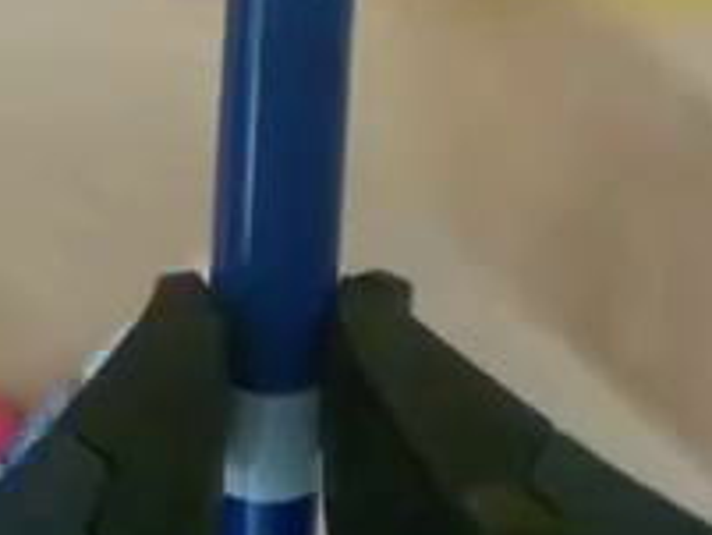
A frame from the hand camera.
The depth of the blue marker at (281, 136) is 100 mm.
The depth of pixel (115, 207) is 213 mm.
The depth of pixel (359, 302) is 101 mm.
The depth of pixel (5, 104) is 208 mm.
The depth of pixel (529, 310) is 220 mm.
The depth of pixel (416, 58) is 212 mm.
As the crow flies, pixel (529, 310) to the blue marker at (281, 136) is 127 mm.
